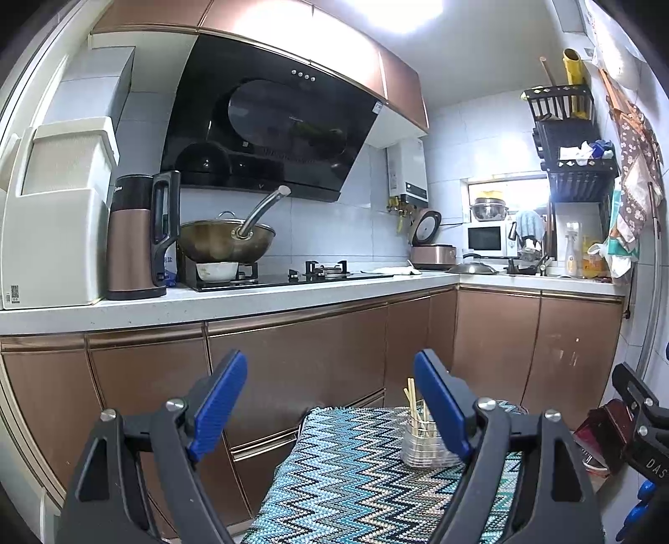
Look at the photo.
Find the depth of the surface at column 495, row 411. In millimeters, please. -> Roughly 71 millimeters.
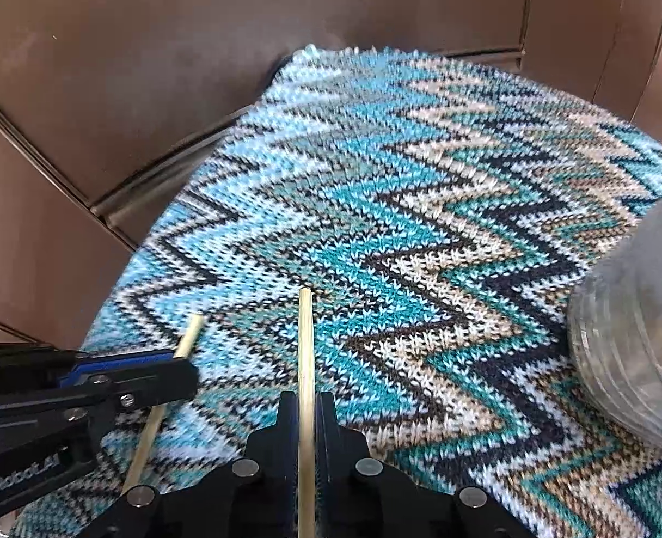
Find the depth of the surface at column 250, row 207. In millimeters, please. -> Roughly 178 millimeters.
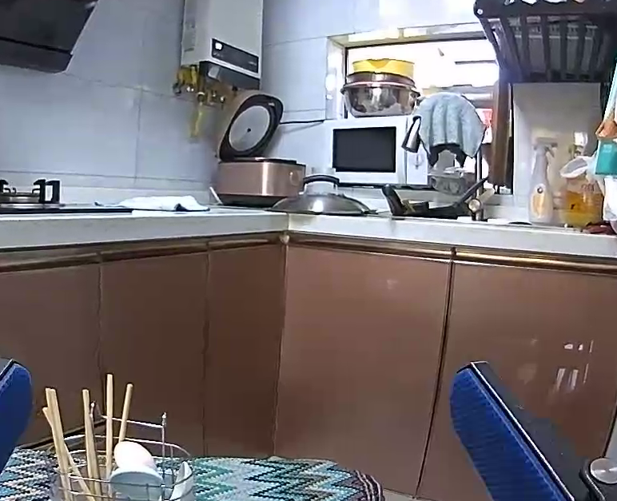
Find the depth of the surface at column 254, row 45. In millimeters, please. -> Roughly 1796 millimeters.
